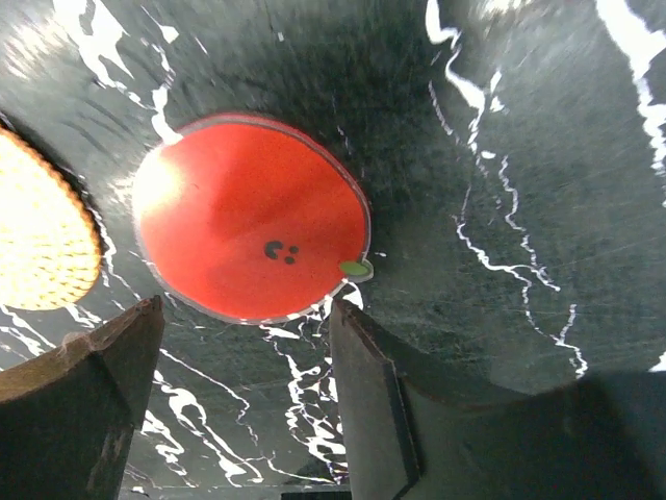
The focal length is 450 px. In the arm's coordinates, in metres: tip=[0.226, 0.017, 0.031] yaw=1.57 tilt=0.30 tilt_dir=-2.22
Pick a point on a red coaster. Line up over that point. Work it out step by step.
Red coaster: at (251, 208)
Spot straight below the gripper: (257, 267)
Offset right in the image ≈ -0.002 m
Offset up in the image ≈ 0.025 m
Image right, in the arm's axes = (cos(yaw), sin(yaw)) = (cos(1.57), sin(1.57)) = (0.001, 1.000)
Image up, in the arm's axes = (-sin(yaw), cos(yaw)) = (-1.000, 0.001)
Move = offset right * image right + offset up * image up = -0.002 * (0.001, 1.000) + 0.025 * (-1.000, 0.001) = (-0.025, -0.002) m
New position = tip + move = (0.226, 0.017) + (-0.025, -0.002) = (0.201, 0.015) m
Length of the move = sqrt((-0.025)^2 + (-0.002)^2) = 0.025 m
Already lined up (within 0.02 m)? 0.025 >= 0.02, so no
